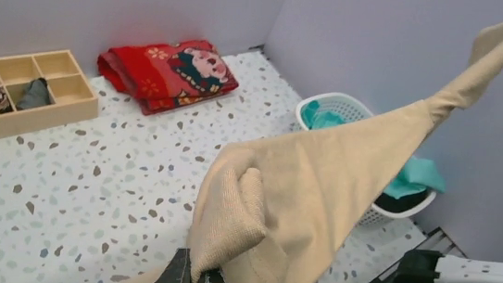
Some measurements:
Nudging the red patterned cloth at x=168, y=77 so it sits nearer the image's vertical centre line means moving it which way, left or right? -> right
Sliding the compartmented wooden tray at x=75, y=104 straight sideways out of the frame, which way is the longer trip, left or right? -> right
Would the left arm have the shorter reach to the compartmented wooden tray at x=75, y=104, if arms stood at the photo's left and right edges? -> yes
